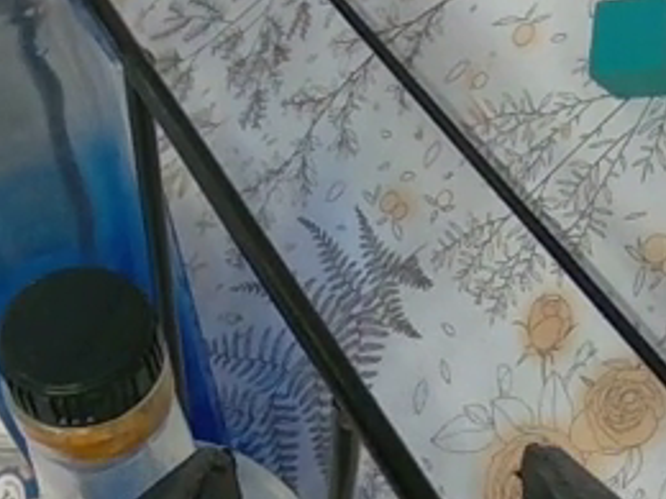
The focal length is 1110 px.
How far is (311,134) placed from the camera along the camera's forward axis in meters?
0.455

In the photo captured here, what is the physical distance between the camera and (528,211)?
0.370 metres

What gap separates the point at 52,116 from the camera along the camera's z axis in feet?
0.765

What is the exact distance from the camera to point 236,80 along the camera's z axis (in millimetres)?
487

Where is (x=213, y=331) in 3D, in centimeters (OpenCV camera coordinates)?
(-4.9, 3.5, 46.7)

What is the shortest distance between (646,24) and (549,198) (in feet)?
0.221

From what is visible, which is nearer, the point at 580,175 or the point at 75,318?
the point at 75,318

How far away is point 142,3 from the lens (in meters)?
0.535

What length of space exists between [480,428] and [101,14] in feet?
0.718

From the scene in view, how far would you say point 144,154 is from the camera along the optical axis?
22.7 cm

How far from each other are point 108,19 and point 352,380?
0.301ft

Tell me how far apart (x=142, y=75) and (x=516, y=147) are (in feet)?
0.709

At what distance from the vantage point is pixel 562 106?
0.387m

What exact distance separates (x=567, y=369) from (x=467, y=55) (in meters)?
0.126

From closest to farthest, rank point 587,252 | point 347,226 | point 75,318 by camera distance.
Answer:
point 75,318 → point 587,252 → point 347,226

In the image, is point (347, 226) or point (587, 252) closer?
point (587, 252)

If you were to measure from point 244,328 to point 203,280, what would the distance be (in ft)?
0.108

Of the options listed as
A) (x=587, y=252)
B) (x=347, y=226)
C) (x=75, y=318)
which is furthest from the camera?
(x=347, y=226)

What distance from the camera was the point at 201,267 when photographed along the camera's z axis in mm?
478

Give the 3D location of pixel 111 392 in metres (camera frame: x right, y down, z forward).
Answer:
(-0.037, 0.024, 0.185)

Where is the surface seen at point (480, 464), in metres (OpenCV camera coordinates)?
(0.051, 0.075, 0.378)

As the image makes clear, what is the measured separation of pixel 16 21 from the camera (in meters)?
0.217
